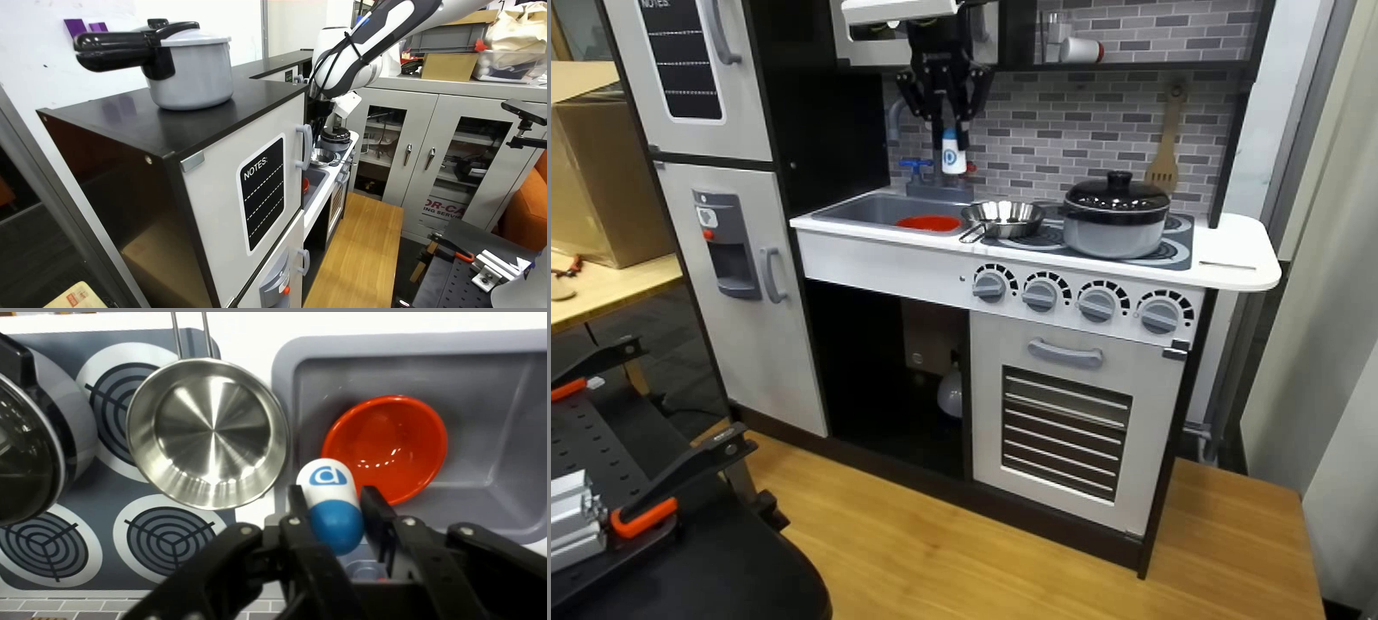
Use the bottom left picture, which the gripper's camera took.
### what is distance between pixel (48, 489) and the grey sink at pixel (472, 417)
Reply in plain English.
About 37.4 cm.

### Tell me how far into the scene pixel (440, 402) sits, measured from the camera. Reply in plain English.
About 32.5 cm.

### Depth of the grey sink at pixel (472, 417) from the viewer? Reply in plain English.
The grey sink at pixel (472, 417) sits about 33.1 cm away.

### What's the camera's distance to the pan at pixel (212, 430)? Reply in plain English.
It's about 26.6 cm away.

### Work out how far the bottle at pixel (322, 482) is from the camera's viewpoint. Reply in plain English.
About 16.8 cm from the camera.

